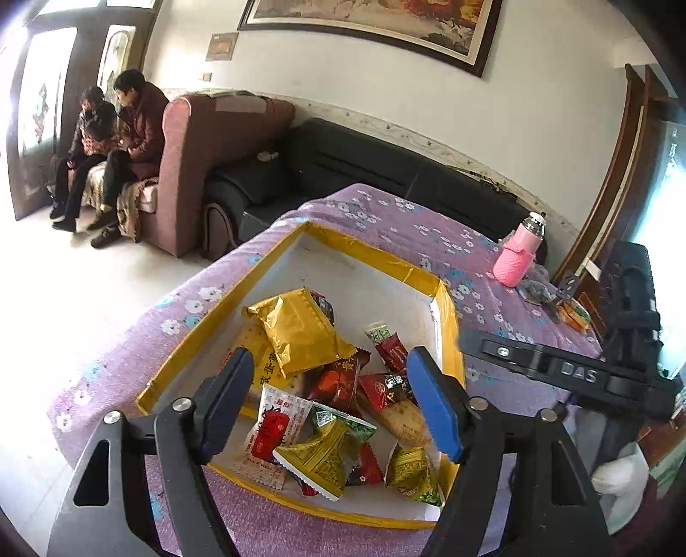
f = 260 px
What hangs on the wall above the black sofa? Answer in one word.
Picture
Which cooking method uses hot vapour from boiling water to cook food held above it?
Steaming
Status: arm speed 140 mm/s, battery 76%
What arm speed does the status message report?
140 mm/s
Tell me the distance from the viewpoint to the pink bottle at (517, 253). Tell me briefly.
Close to 48.9cm.
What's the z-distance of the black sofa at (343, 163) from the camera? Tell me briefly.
Looks like 152.5cm.
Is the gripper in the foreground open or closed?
Open
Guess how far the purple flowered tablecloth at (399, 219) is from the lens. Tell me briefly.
About 63.2cm from the camera.
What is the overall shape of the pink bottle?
Roughly cylindrical
